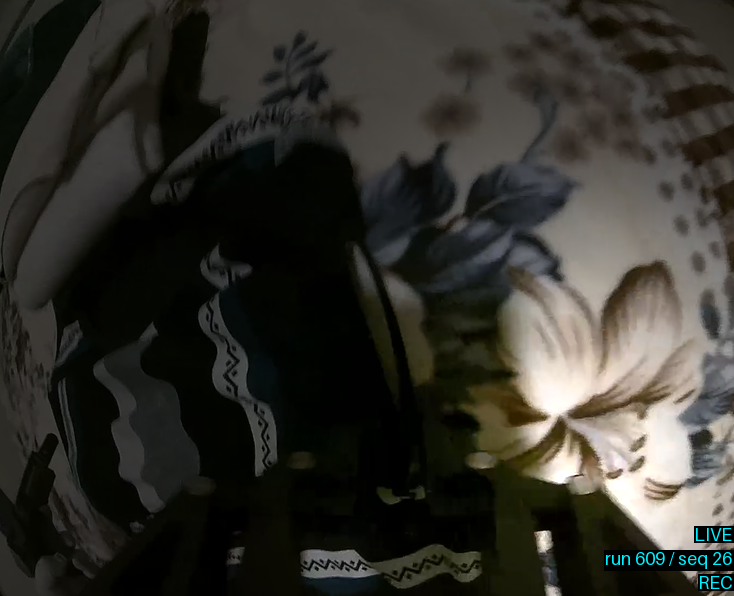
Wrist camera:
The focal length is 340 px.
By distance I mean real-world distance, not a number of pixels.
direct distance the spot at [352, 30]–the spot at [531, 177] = 18.4cm
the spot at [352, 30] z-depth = 20.1cm
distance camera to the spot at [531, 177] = 16.6cm
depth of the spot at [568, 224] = 15.9cm
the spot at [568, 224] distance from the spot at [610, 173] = 4.6cm
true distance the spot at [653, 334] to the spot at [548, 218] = 9.7cm
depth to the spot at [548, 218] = 16.3cm
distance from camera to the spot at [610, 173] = 14.8cm
